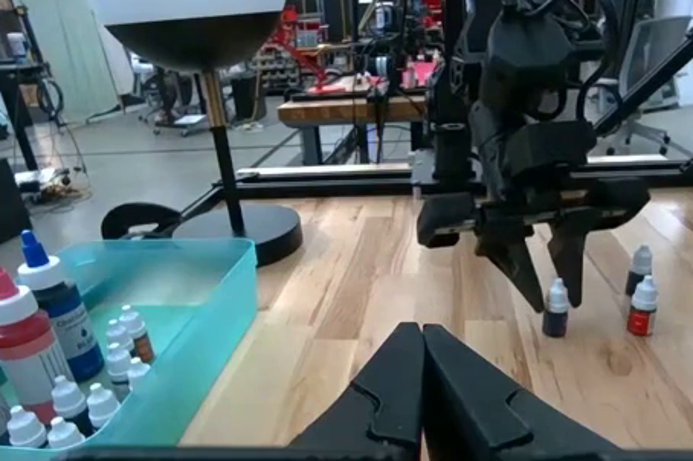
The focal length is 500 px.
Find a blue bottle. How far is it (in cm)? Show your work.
Position in the image: (40, 272)
Edges: (22, 233), (97, 373)
Apparent size = √((97 − 22)² + (373 − 233)²) = 159 px
Real size ≈ 11.8 cm
Depth = focal length × real size / apparent size = 500 × 11.8 / 159 = 37.1 cm
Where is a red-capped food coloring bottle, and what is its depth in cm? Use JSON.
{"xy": [20, 335], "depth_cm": 31.0}
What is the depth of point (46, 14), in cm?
416.4
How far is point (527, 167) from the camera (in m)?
0.366
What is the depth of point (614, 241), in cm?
55.3
